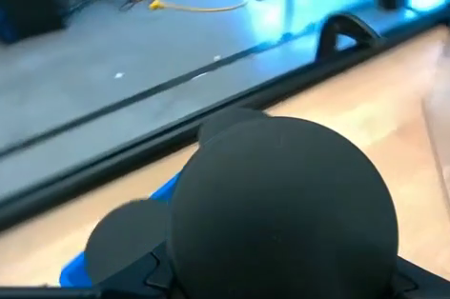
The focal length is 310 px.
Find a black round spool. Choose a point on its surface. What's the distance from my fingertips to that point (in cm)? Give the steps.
Where the fingertips would meet: pixel (260, 228), depth ≈ 11.0 cm
Black round spool: pixel (282, 241), depth ≈ 6.1 cm
Ahead = object depth − fingertip depth = 6.1 − 11.0 = -4.9 cm
Right of the fingertips ≈ 0.0 cm
Down from the fingertips ≈ -0.6 cm
Straight-line distance = √(ahead² + right² + down²) = √((-4.9)² + 0.0² + (-0.6)²) = 4.9 cm
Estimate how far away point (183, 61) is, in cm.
193.9
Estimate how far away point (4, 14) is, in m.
2.03
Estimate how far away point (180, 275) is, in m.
0.06
